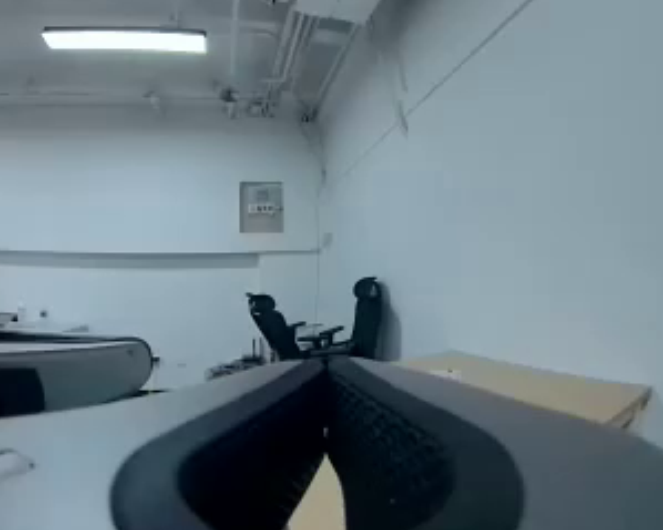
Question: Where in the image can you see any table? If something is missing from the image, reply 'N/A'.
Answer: <537, 391>

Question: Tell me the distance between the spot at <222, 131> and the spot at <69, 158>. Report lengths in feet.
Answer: 6.0

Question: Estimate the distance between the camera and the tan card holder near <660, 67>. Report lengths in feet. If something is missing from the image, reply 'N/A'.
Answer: N/A

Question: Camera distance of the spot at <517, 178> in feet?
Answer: 4.3

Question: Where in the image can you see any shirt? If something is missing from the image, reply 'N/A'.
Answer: N/A

